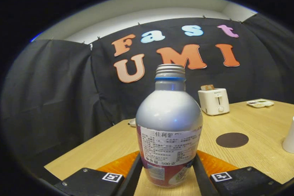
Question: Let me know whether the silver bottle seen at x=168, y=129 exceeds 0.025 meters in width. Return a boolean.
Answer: true

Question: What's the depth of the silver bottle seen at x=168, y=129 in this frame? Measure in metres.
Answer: 0.09

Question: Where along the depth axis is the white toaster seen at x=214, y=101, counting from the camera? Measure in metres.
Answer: 0.57

